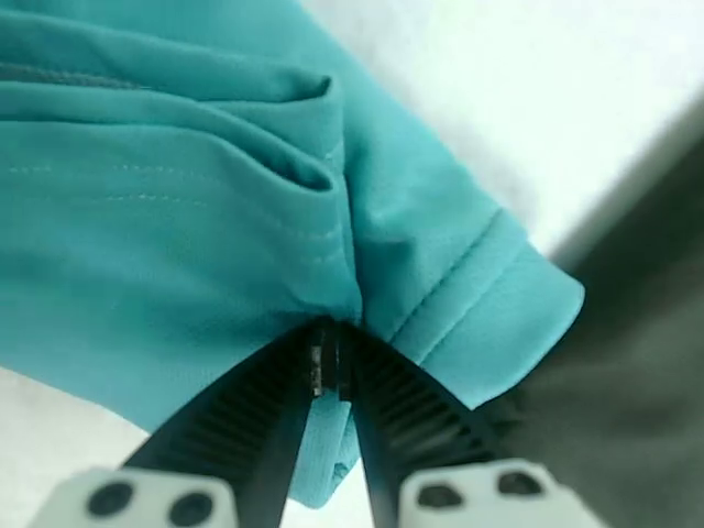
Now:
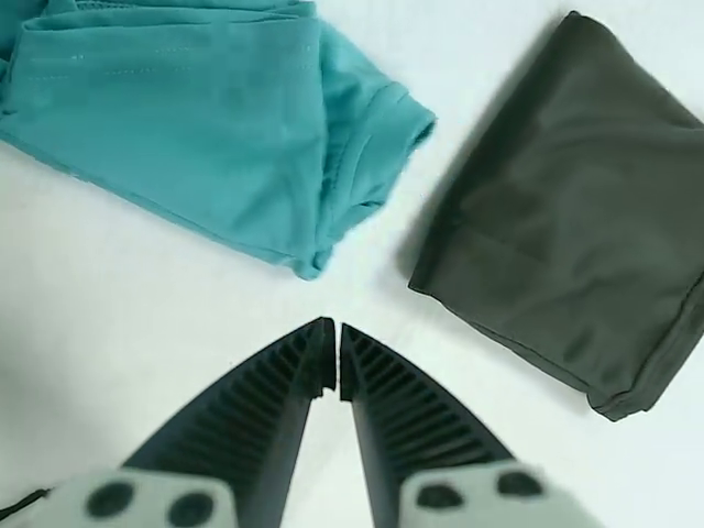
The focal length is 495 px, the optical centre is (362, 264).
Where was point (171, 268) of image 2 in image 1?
[51, 412]
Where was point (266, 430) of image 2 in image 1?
on the gripper
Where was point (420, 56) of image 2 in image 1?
[486, 73]
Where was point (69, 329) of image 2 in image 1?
out of view
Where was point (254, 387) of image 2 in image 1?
on the gripper
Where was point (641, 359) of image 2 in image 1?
out of view
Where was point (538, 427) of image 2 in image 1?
out of view
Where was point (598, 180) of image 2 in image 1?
out of view
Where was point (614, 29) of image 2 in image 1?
out of view
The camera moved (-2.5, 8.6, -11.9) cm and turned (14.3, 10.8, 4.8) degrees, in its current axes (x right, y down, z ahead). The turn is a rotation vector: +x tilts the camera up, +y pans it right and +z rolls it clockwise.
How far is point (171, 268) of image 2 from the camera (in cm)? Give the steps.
Match in image 1: (51, 412)
Lens distortion: small
Without the rotation = (51, 412) rotated by (-14.3, -10.8, -4.8) degrees = (-133, 642)
Shift in y = 642 - 268 = 374 px
Pixels from centre = 642 - 264 = 378 px
Depth = (focal length * move down - pixels from centre * move ahead) / shift = (495 * 8.6 - 378 * (-11.9)) / 374 = (4257 - (-4498.2)) / 374 = 8755.2 / 374 = 23.4 cm
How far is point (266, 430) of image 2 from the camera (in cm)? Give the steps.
Match in image 1: it moves with the camera, so can't triangulate
Estimated depth ≈ 9.2 cm
